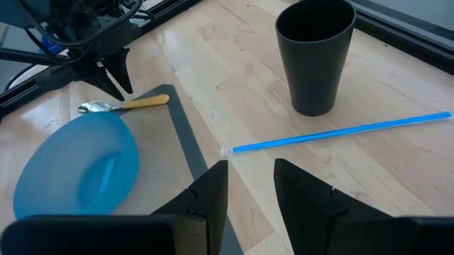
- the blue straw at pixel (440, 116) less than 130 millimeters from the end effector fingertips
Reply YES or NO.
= NO.
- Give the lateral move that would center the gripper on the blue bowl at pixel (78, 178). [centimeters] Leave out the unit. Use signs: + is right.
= -25.1
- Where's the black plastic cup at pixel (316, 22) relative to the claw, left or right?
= right
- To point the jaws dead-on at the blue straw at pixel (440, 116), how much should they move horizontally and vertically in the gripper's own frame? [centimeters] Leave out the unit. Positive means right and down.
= [23.5, 2.3]
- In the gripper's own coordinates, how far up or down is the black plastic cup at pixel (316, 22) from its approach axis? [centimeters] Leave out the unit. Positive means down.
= -7.9
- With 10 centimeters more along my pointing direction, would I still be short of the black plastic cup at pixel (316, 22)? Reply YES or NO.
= YES.
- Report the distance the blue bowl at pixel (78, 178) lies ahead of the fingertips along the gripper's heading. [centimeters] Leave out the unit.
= 21.8
